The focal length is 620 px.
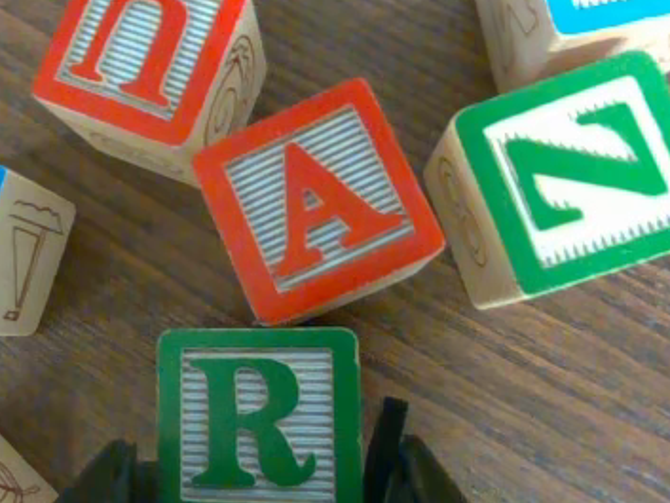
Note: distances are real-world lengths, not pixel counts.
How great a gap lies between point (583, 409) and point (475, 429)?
0.019 metres

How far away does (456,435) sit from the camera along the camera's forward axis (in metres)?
0.119

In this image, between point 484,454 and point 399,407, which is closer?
point 399,407

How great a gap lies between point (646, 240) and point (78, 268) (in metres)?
0.101

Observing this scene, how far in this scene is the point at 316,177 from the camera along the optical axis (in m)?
0.095

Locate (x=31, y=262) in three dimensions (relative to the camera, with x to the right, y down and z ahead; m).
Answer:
(-0.058, 0.002, 0.110)

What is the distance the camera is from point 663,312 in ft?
0.403

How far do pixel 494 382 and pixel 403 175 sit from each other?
48mm

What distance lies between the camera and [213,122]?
104 mm

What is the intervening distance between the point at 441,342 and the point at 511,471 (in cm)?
2.6

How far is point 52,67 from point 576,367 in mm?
107

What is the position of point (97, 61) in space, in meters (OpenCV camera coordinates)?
(-0.039, -0.032, 0.097)

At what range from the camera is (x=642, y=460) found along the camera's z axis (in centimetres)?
11.9

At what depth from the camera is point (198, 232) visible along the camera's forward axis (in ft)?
0.406

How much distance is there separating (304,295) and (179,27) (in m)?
0.048

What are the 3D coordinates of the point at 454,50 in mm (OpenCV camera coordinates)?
(23, -40, 129)

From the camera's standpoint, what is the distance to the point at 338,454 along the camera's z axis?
0.288ft

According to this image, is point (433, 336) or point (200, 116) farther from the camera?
point (433, 336)

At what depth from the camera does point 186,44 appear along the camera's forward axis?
97 mm

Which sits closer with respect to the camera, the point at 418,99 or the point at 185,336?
the point at 185,336

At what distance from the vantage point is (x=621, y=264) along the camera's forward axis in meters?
0.095
